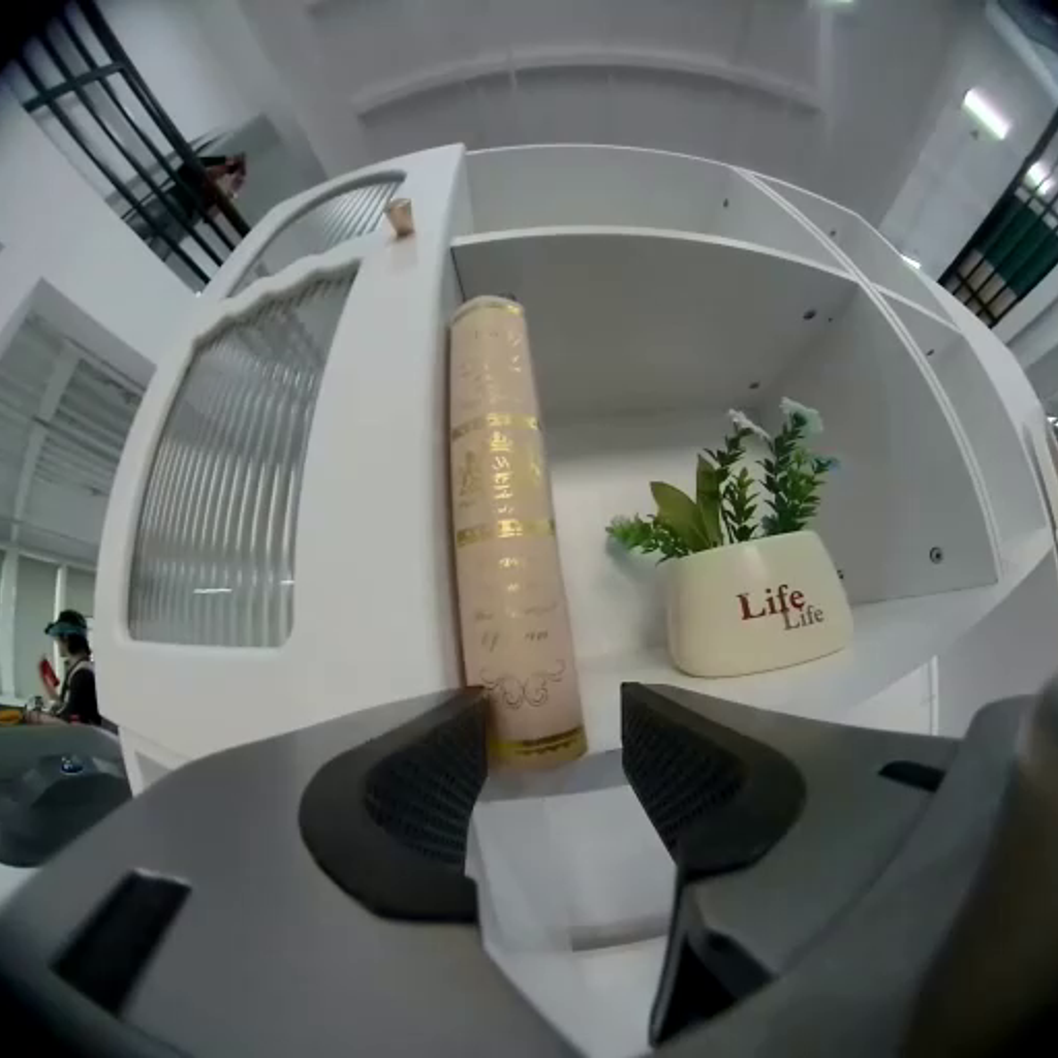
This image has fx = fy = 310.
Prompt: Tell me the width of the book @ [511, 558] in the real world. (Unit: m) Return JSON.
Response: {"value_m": 0.039}

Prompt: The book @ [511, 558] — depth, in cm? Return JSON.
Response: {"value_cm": 10.9}

